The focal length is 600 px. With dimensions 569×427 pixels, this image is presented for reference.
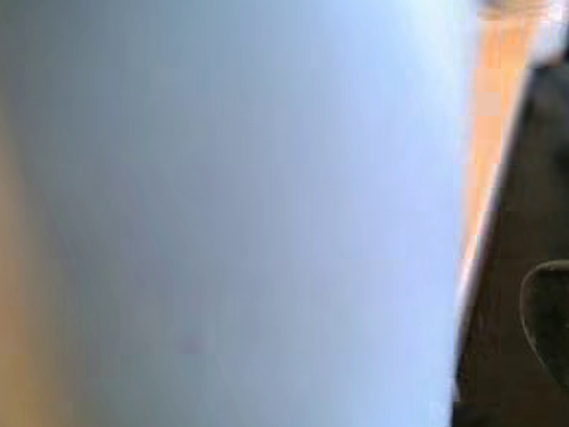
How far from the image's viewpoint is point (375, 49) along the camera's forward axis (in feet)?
0.203

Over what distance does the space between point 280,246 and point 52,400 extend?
0.021m

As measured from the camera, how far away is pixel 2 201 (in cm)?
4.4

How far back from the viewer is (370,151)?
6.3cm

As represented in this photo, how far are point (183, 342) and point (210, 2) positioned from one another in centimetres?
2.5

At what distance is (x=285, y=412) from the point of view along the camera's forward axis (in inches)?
2.12

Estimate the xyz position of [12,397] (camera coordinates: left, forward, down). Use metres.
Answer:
(0.021, 0.048, 0.014)

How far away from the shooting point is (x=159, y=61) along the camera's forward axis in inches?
1.63

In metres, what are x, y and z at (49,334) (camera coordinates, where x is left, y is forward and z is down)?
(0.017, 0.045, 0.009)

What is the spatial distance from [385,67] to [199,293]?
0.114 ft

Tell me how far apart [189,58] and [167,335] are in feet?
0.067

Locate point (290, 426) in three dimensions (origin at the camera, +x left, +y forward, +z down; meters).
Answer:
(-0.001, 0.055, 0.020)

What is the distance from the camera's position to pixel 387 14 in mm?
65

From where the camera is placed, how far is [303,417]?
5.5cm

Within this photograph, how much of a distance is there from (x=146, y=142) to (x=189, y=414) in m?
0.024

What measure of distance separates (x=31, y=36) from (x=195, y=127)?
12 millimetres

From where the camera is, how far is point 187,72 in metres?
0.042

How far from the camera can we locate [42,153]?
0.042m
